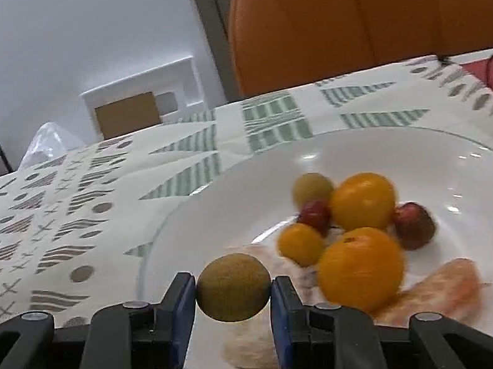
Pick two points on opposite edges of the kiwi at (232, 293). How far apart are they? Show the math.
Real size ~ 2.0 cm
Endpoints: (228, 322), (238, 253)
Apparent size = sqrt((238 - 228)**2 + (322 - 253)**2) = 70 px
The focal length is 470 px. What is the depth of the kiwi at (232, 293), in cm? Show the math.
Depth = focal length * real size / apparent size = 470 * 2.0 / 70 = 13.4 cm
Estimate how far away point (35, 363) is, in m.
0.073
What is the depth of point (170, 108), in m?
1.737
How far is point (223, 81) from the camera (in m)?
1.715
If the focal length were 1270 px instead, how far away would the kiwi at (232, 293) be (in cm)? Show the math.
Depth = focal length * real size / apparent size = 1270 * 2.0 / 70 = 36.3 cm
